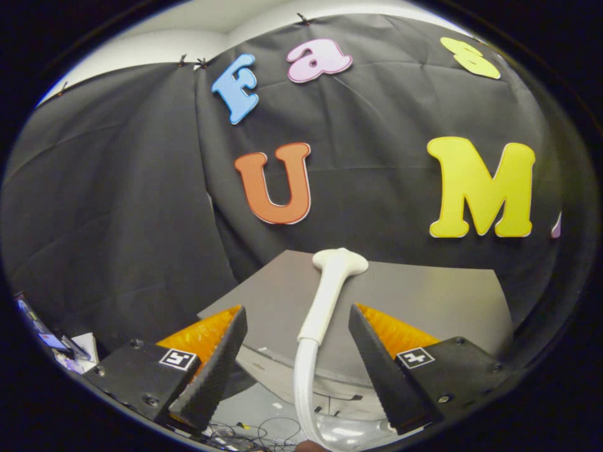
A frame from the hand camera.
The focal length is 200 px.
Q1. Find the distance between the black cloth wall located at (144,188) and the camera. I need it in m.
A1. Maybe 0.523m.

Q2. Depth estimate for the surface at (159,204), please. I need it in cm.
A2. Estimated at 58.0cm.

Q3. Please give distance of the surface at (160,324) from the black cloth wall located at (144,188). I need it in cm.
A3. Approximately 60.5cm.

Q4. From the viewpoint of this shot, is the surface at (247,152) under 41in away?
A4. Yes

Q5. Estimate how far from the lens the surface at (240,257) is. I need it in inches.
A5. 32.6in or so.

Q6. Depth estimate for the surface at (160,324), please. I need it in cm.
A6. That's 56.3cm.

